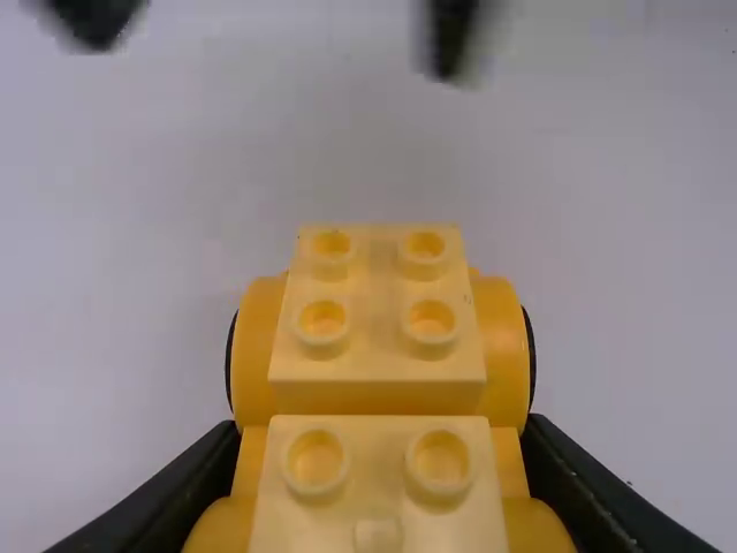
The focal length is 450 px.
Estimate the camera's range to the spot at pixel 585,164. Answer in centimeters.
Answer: 16.8 centimeters
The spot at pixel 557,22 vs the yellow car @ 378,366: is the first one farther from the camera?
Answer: Yes
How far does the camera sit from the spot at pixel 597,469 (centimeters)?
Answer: 6.7 centimeters
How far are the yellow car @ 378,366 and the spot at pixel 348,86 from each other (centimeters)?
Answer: 17.1 centimeters
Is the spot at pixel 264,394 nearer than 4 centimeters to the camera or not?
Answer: No
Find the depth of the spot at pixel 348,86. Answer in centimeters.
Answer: 20.5 centimeters
